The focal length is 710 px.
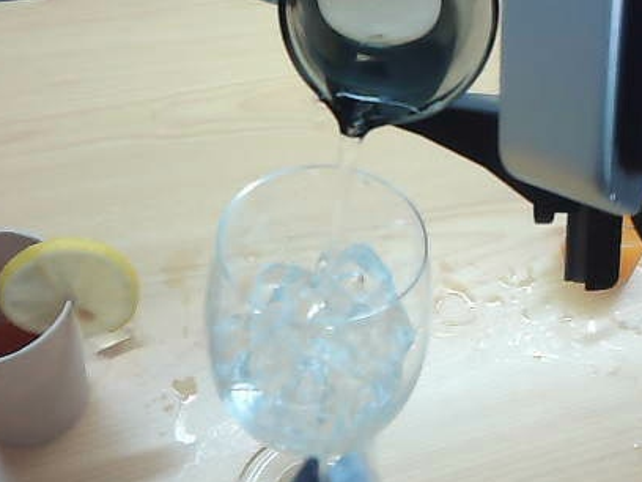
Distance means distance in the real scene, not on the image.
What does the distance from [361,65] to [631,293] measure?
0.322 meters

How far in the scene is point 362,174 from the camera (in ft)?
1.671

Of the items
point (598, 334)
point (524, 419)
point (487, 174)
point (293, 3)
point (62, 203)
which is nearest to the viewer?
point (293, 3)

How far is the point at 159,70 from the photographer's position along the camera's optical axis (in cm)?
60.3

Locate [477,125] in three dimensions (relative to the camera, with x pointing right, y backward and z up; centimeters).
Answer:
(4.6, -20.7, 3.4)

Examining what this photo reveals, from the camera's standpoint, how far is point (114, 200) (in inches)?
19.82

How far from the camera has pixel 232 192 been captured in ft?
1.679

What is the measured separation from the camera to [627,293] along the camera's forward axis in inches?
18.10

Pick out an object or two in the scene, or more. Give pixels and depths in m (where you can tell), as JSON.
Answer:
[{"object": "cup", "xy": [387, 14], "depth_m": 0.211}, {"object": "goblet", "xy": [320, 328]}]

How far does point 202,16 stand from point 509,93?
0.583 m

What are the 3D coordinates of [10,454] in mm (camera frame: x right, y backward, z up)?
(-155, -386, -107)

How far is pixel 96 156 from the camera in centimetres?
53.2

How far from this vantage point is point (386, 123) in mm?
214

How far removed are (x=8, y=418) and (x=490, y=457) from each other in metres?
0.240

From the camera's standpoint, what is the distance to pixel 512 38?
118mm

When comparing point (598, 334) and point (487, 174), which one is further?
point (487, 174)

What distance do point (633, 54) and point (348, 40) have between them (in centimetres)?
12.3
